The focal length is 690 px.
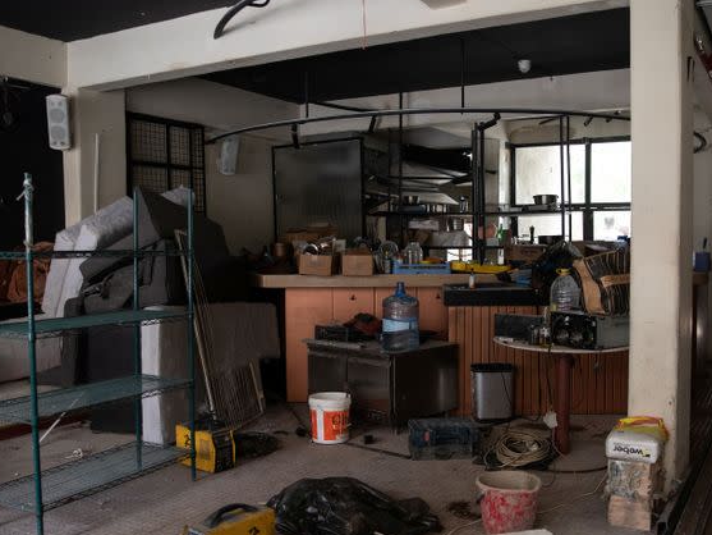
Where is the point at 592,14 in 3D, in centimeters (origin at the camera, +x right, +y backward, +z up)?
(183, -520, 195)

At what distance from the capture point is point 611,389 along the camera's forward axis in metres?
5.20

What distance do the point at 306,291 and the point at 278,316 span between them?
0.69 m

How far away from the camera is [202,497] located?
12.5 ft

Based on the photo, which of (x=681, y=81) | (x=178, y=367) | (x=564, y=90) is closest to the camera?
(x=681, y=81)

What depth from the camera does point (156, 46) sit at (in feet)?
18.4

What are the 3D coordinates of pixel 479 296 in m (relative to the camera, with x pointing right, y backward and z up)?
(0.94, -5.14, -0.22)

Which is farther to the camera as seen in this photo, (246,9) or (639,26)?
(246,9)

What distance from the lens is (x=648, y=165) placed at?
3.45 meters

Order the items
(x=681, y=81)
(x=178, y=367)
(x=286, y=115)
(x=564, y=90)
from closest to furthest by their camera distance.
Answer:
(x=681, y=81), (x=178, y=367), (x=564, y=90), (x=286, y=115)

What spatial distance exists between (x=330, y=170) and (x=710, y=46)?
448 cm

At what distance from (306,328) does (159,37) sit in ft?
8.52

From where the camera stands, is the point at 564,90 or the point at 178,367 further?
the point at 564,90

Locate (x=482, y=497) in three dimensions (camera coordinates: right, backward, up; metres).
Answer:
(0.59, -3.16, -1.07)

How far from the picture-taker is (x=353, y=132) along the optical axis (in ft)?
26.7

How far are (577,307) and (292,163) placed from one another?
487cm

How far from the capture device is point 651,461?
10.2 feet

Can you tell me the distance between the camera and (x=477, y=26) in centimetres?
425

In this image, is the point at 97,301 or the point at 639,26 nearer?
the point at 639,26

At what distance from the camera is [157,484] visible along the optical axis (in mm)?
4038

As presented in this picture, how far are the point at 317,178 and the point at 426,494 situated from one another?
5134mm

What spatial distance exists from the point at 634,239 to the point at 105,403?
2.85m

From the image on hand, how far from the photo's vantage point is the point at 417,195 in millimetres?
8905
